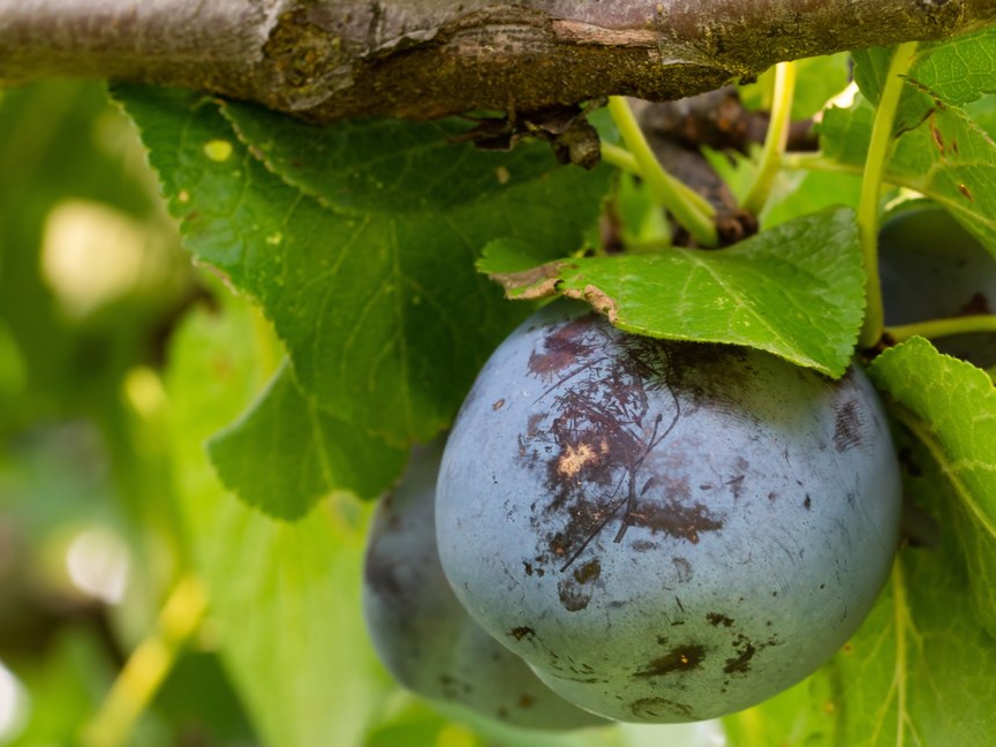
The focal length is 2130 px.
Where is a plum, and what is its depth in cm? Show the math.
Pixel: (666, 513)
Edge pixels: (440, 474), (888, 558)
Size in the image = √((888 - 440)² + (558 - 474)²) = 456 px
True size ≈ 4.4 cm
Distance from the camera = focal length · true size / size in the image = 2130 · 4.4 / 456 = 20.6 cm
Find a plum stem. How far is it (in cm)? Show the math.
Pixel: (874, 186)
Edge pixels: (862, 345), (900, 45)
Size in the image = √((900 - 862)² + (345 - 45)²) = 302 px
True size ≈ 3.2 cm
Distance from the camera = focal length · true size / size in the image = 2130 · 3.2 / 302 = 22.6 cm
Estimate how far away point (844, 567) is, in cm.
20.6
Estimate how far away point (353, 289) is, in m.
0.243
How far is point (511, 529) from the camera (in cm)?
20.3
